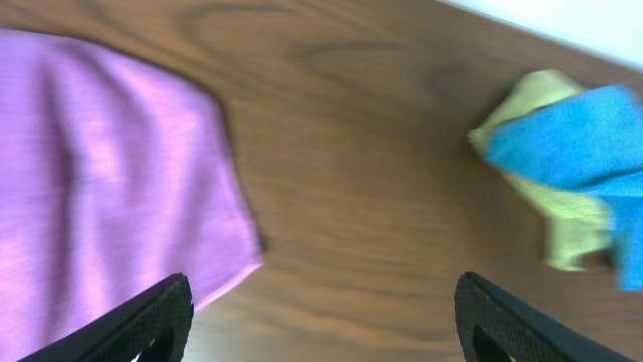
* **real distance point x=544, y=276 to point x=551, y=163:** 11.4 cm
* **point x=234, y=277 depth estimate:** 26.8 cm
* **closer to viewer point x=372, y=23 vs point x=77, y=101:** point x=77, y=101
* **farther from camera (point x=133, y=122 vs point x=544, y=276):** point x=544, y=276
